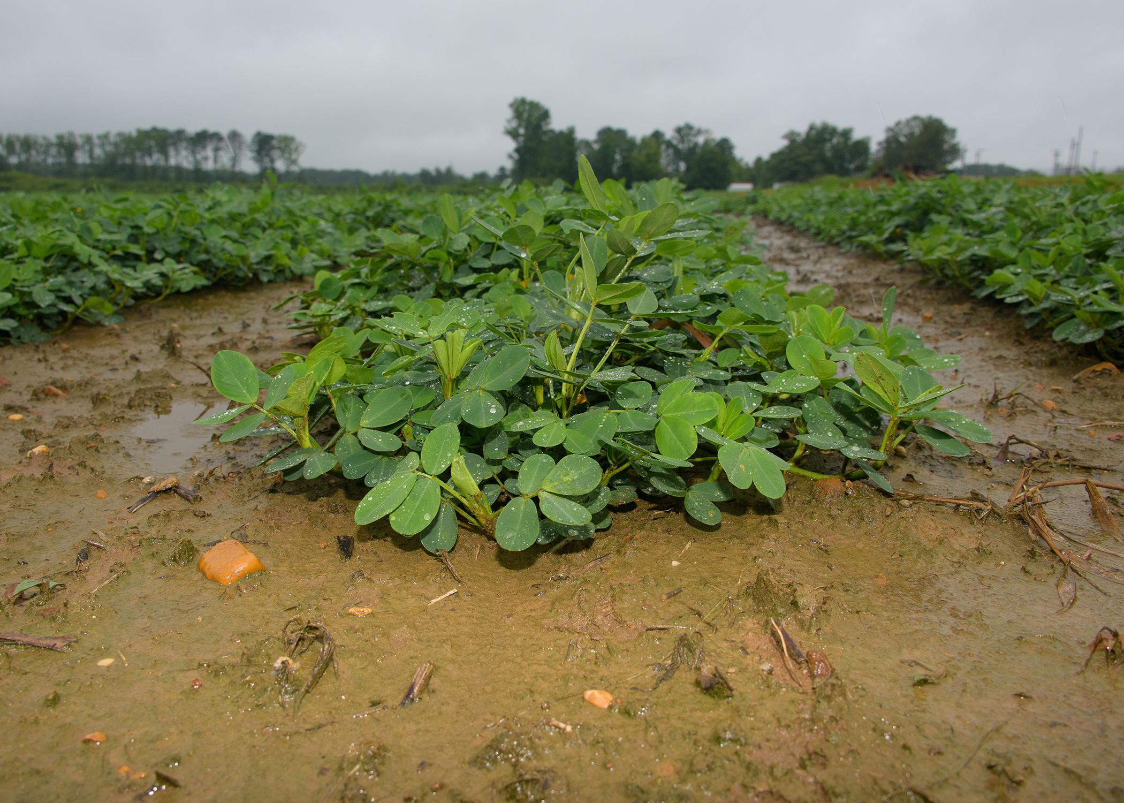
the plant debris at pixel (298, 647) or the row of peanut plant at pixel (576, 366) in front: The plant debris
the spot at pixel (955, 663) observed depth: 40.4 cm
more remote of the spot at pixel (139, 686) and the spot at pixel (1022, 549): The spot at pixel (1022, 549)
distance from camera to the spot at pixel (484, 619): 44.9 cm
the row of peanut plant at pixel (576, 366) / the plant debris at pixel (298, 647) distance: 27.8 cm
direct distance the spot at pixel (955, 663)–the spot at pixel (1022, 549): 13.6 cm
